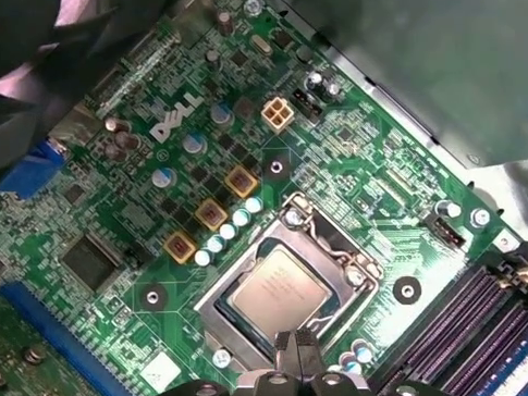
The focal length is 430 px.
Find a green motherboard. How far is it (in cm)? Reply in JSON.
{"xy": [130, 246], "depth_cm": 18.1}
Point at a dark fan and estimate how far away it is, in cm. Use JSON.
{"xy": [5, 72], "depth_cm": 10.2}
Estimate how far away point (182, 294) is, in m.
0.181
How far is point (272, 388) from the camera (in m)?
0.103
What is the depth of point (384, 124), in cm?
18.6
